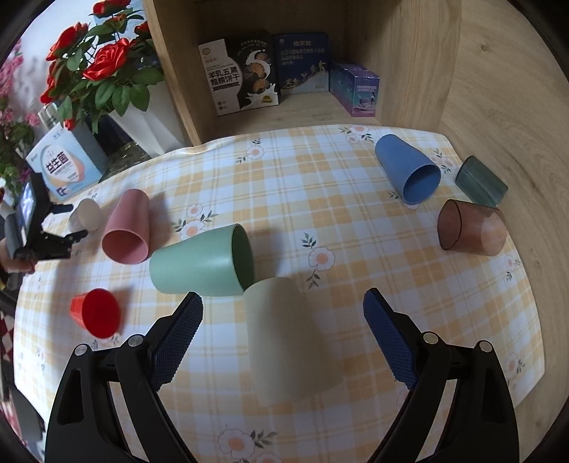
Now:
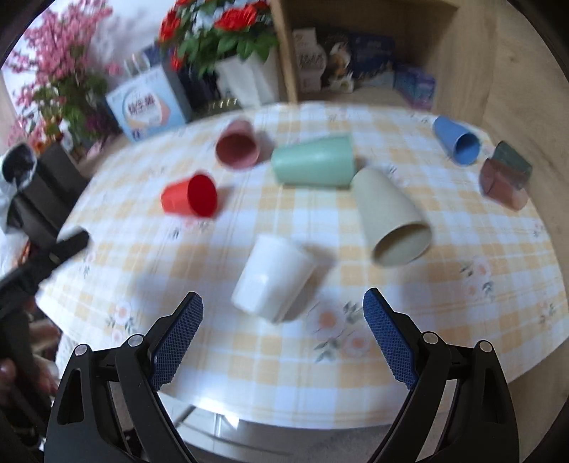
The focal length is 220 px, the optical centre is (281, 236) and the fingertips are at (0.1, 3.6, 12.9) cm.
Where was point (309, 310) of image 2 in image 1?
[218, 436]
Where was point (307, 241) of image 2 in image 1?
[205, 370]
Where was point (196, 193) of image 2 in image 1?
[91, 314]
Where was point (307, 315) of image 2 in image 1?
[218, 439]
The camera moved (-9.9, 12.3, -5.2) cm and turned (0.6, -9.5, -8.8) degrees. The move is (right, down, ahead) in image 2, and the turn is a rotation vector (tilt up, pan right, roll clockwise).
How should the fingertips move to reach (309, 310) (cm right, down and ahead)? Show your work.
Same point in image 1: (218, 436)
Lens distortion: too large to triangulate
Estimated depth ≈ 21.0 cm
Right of the camera ≈ 2.9 cm
Down from the camera ≈ 7.3 cm
From the fingertips = (right, down, depth) - fingertips = (2.9, 7.3, 21.0) - (0.1, 3.6, 12.9) = (2.8, 3.7, 8.1) cm
Between the fingers? no
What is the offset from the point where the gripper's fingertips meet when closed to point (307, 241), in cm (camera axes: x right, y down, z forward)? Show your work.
Same point in image 1: (205, 370)
Lens distortion: too large to triangulate
Estimated depth ≈ 25.7 cm
Right of the camera = (x - centre x) × depth / focal length = (307 - 281) × 25.7 / 220 = 3.0 cm
Down from the camera = (y - centre y) × depth / focal length = (241 - 236) × 25.7 / 220 = 0.6 cm
From the fingertips = (right, down, depth) - fingertips = (3.0, 0.6, 25.7) - (0.1, 3.6, 12.9) = (2.9, -3.0, 12.8) cm
Between the fingers? no
